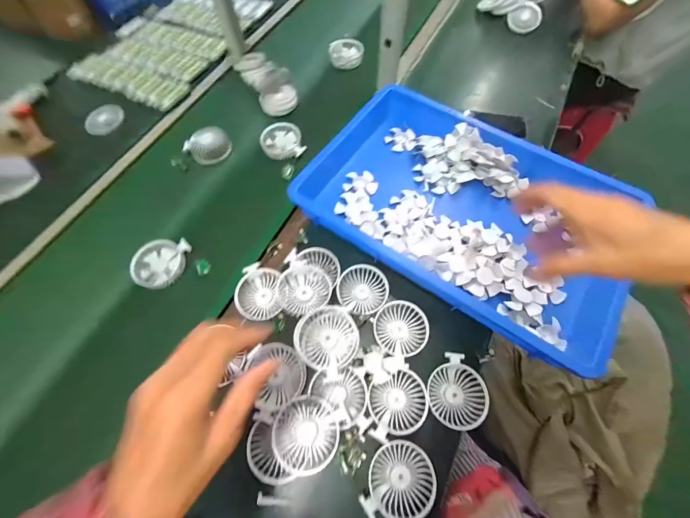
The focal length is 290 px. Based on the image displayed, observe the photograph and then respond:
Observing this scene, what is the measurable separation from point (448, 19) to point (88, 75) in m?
0.955

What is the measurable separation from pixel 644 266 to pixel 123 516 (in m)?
0.372

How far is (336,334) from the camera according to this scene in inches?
17.46

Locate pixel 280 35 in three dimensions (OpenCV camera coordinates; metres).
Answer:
(-0.175, -0.605, 0.790)

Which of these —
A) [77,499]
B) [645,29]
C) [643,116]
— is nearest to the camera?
[77,499]

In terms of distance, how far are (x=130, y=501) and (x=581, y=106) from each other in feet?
4.744

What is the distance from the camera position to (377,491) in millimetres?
413

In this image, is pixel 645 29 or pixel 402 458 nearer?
pixel 402 458

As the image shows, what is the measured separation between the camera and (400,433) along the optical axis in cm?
42.4

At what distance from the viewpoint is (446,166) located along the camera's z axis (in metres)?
0.609

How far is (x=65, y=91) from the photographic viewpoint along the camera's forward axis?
2.277 feet

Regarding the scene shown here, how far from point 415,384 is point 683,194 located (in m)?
2.544

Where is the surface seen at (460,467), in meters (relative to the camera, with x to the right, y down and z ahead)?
(0.210, 0.378, 0.529)

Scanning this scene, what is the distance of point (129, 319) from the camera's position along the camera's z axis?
1.846ft

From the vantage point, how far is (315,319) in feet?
1.524

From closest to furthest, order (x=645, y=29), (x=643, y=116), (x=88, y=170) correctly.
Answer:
(x=88, y=170)
(x=645, y=29)
(x=643, y=116)

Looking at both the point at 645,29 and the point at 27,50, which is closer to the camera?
the point at 645,29

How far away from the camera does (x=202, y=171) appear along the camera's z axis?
67.5cm

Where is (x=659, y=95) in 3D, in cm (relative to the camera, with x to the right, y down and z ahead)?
(190.9, -99.0, 177.1)

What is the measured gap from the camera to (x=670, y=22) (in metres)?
0.758

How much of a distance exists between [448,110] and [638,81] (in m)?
0.786

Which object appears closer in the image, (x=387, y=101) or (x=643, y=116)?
(x=387, y=101)

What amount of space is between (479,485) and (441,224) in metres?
0.455
